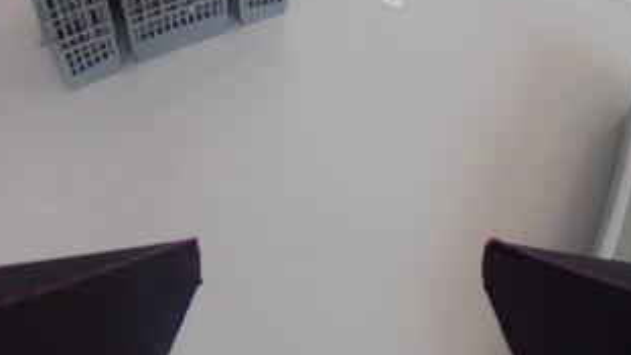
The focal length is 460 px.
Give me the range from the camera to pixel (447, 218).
about 296 millimeters
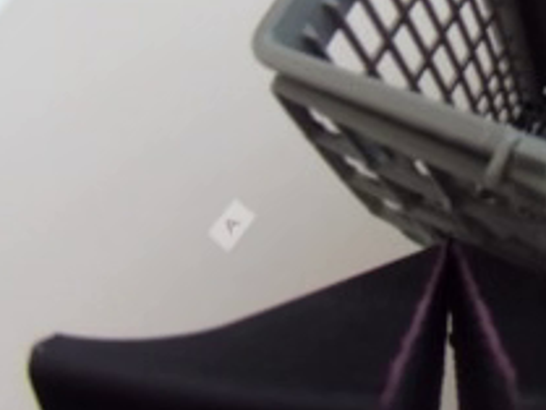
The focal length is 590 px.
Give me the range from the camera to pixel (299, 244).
about 219 millimeters
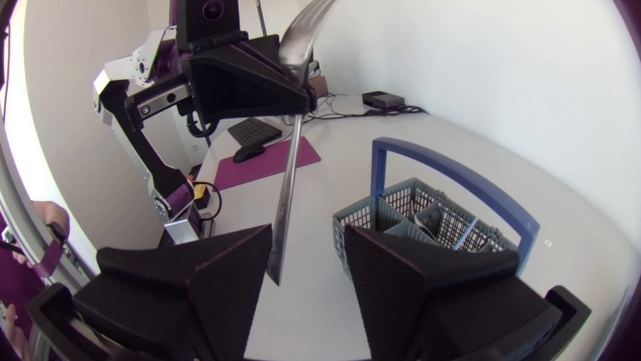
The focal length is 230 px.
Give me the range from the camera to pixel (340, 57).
about 1593 millimeters
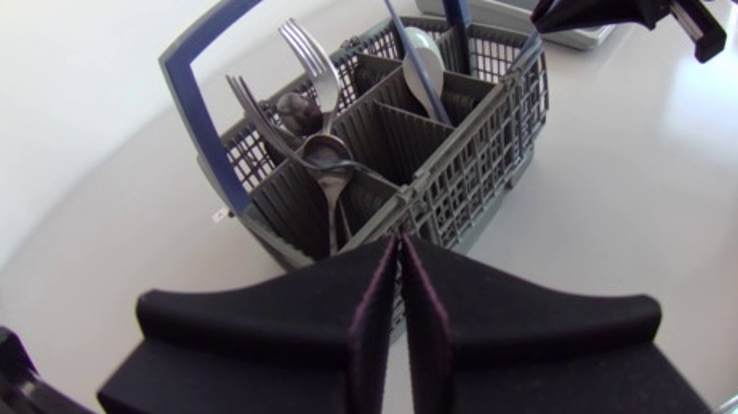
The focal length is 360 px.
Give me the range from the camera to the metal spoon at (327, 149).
about 188 millimeters
